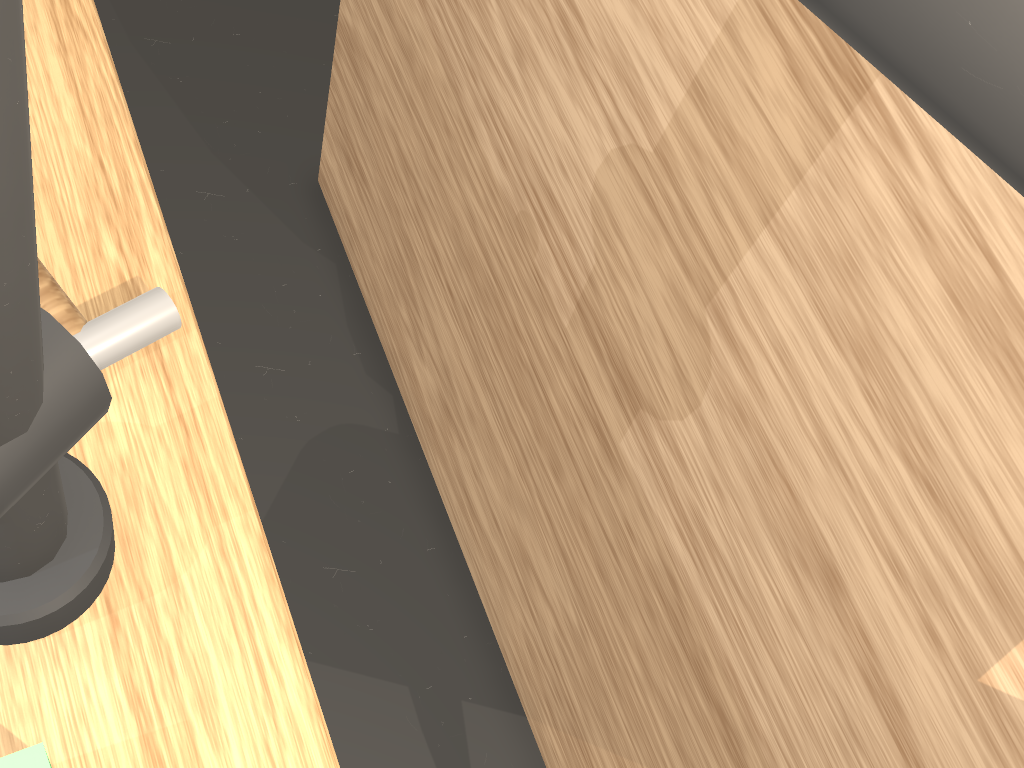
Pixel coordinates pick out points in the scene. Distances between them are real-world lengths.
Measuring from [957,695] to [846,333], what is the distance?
7.66 inches

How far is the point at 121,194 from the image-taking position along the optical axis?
0.797 m

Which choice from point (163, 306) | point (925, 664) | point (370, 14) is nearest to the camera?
point (925, 664)

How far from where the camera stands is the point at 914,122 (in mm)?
603

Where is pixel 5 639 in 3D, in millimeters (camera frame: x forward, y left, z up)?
(637, 247, -125)

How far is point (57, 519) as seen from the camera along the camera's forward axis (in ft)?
2.032

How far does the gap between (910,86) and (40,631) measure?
0.560m

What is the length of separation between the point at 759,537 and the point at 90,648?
40.3 centimetres

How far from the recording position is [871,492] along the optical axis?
699mm

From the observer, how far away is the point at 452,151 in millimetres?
1167

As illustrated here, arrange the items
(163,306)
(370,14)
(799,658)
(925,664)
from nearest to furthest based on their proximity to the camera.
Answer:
1. (925,664)
2. (163,306)
3. (799,658)
4. (370,14)

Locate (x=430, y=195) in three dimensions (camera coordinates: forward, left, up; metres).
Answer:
(1.248, 0.078, 0.180)

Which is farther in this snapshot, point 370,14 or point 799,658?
point 370,14

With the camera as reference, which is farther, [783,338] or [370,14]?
[370,14]

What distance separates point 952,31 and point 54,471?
19.73 inches

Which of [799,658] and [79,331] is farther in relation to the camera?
[799,658]

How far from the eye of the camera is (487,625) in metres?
1.375

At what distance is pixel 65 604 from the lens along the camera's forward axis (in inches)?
24.92

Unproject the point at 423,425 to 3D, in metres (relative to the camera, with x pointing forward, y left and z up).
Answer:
(1.441, 0.098, -0.046)

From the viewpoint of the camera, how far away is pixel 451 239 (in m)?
1.221

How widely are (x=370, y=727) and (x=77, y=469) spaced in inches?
27.63

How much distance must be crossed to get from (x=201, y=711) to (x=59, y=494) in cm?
13.1

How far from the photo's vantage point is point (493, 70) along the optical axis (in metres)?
1.041
